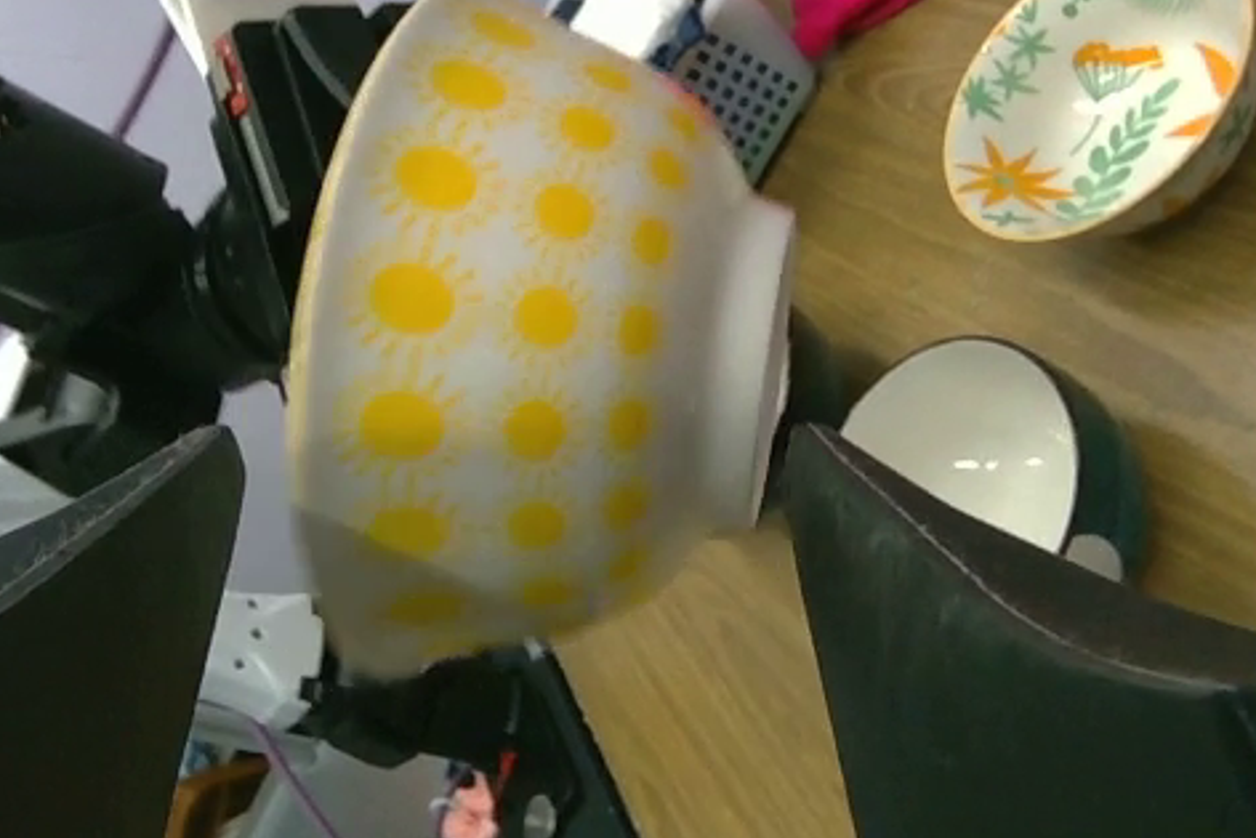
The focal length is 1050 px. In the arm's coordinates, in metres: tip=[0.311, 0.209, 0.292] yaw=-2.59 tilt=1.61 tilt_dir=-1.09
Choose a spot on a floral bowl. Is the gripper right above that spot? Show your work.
Floral bowl: at (1102, 83)
Spot straight below the gripper: (509, 449)
Gap right in the image ≈ 0.035 m
Gap up in the image ≈ 0.261 m
Image right, in the arm's axes = (cos(yaw), sin(yaw)) = (cos(-2.59), sin(-2.59)) = (-0.852, -0.524)
Image up, in the arm's axes = (-sin(yaw), cos(yaw)) = (0.524, -0.852)
Move = gap right * image right + gap up * image up = 0.035 * (-0.852, -0.524) + 0.261 * (0.524, -0.852) = (0.107, -0.241) m
New position = tip + move = (0.311, 0.209) + (0.107, -0.241) = (0.418, -0.032) m
Distance to move = sqrt(0.107^2 + (-0.241)^2) = 0.264 m
Lined up (within 0.02 m)? 0.264 >= 0.02, so no
